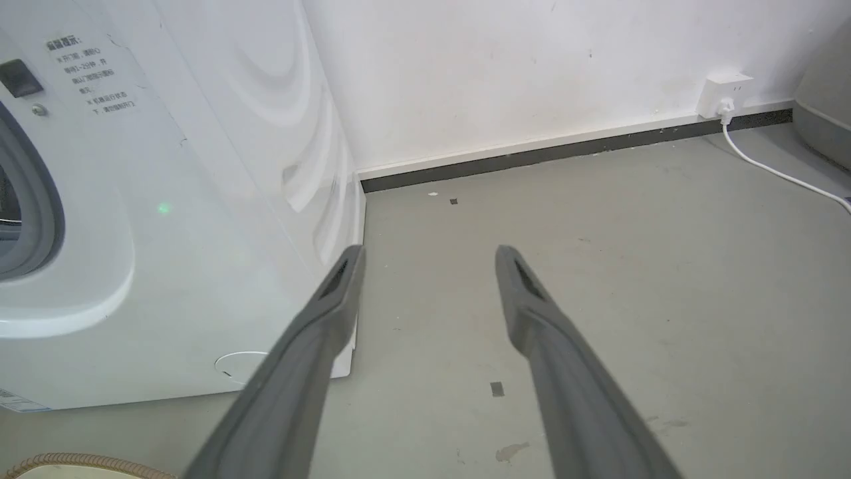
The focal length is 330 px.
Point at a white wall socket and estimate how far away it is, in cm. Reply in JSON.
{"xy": [725, 94], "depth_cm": 71.9}
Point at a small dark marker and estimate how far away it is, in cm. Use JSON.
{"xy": [496, 389], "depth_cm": 47.4}
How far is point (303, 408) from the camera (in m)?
0.062
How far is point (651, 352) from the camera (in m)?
0.475
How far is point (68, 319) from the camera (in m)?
0.362
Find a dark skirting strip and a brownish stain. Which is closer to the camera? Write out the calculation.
Dark skirting strip: pixel (566, 149), depth ≈ 81.0 cm
Brownish stain: pixel (508, 452), depth ≈ 41.5 cm
Comparison: 41.5 < 81.0
Closer to the camera: brownish stain
